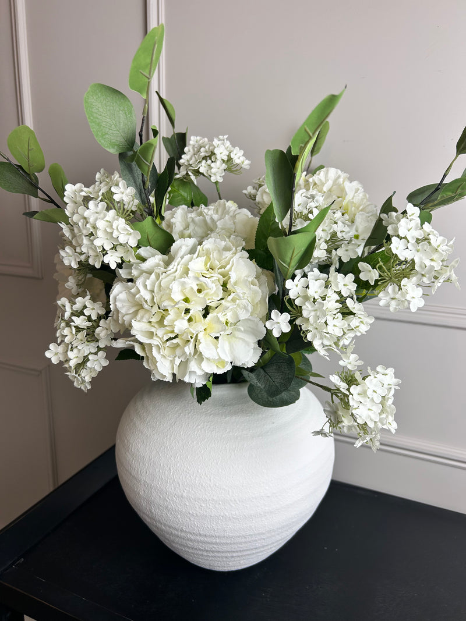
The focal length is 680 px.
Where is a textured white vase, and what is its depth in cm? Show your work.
Location: (222, 471)
Edges: (116, 453), (325, 488)
Size in pixels = sqrt((325 - 116)^2 + (488 - 453)^2) = 212 px
Actual size: about 25.2 cm
Distance = focal length * actual size / size in pixels = 680 * 25.2 / 212 = 80.8 cm
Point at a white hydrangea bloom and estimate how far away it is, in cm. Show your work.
Location: (192, 308)
Edges: (111, 313), (267, 306)
Size in pixels = sqrt((267 - 111)^2 + (313 - 306)^2) = 156 px
Actual size: about 16.2 cm
Distance = focal length * actual size / size in pixels = 680 * 16.2 / 156 = 70.6 cm
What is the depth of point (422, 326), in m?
1.034
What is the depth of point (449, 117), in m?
0.946
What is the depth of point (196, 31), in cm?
106.1
